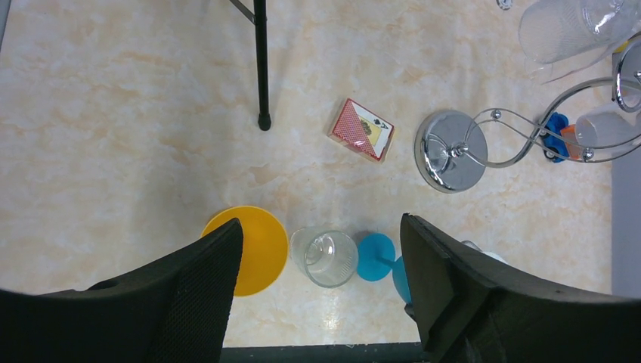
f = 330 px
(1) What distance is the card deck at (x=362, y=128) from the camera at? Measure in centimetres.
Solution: 51.0 centimetres
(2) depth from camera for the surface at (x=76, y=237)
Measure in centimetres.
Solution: 39.4 centimetres
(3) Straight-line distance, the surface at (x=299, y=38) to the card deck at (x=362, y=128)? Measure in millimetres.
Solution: 172 millimetres
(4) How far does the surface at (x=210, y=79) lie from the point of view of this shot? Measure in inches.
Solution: 18.1 inches
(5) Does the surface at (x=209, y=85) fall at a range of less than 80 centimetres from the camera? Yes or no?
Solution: yes
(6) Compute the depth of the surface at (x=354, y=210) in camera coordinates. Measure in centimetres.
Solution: 51.8 centimetres
